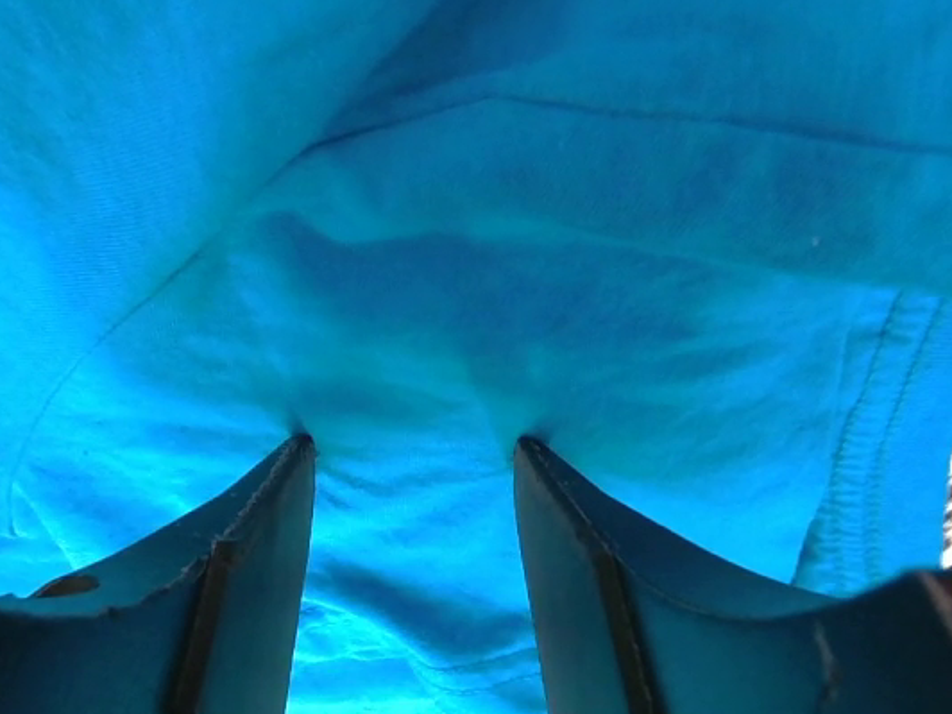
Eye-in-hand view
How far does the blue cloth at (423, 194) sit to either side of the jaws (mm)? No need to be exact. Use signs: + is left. -2
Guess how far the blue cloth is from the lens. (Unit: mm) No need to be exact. 110
